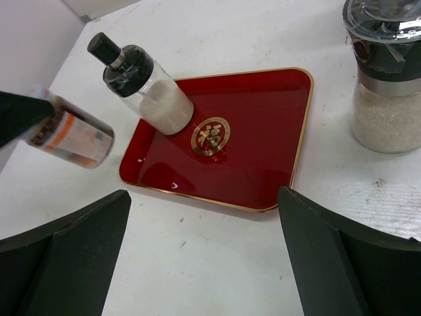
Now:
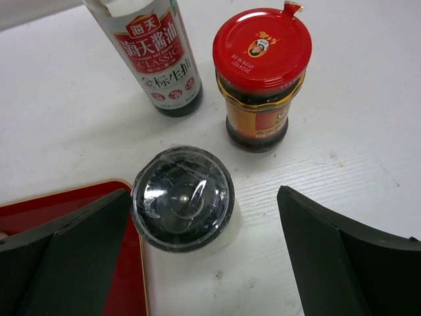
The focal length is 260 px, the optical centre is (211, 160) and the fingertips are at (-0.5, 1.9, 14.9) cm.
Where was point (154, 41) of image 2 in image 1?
out of view
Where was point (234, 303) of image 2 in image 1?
[391, 215]
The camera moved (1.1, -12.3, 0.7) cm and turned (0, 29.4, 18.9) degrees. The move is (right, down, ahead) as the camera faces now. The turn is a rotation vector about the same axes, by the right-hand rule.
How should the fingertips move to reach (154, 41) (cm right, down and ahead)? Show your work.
Match in image 1: out of view, so can't triangulate
Estimated depth ≈ 19.9 cm
Right of the camera = (x - centre x) * depth / focal length = (154 - 211) * 19.9 / 260 = -4.4 cm
Down from the camera = (y - centre y) * depth / focal length = (41 - 160) * 19.9 / 260 = -9.1 cm
From the fingertips = (right, down, depth) - fingertips = (-4.4, -9.1, 19.9) - (-0.5, 1.9, 14.9) = (-3.9, -11.0, 5.0) cm
Between the fingers? no
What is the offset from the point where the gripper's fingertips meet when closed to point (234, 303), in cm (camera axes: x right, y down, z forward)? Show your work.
Match in image 1: (391, 215)
Lens distortion: small
Without the rotation = (391, 215) rotated by (0, -29.4, -18.9) degrees = (243, 174)
Shift in y = 174 - 303 = -129 px
Pixels from centre = 174 - 160 = 14 px
Depth = (focal length * move down - pixels from centre * move ahead) / shift = (260 * (-12.3) - 14 * 0.7) / (-129) = (-3198 - 9.8) / (-129) = -3207.8 / (-129) = 24.9 cm
Right of the camera = (x - centre x) * depth / focal length = (234 - 211) * 24.9 / 260 = 2.2 cm
Down from the camera = (y - centre y) * depth / focal length = (303 - 160) * 24.9 / 260 = 13.7 cm
From the fingertips = (right, down, depth) - fingertips = (2.2, 13.7, 24.9) - (-0.5, 1.9, 14.9) = (2.7, 11.8, 10.0) cm
Between the fingers? no
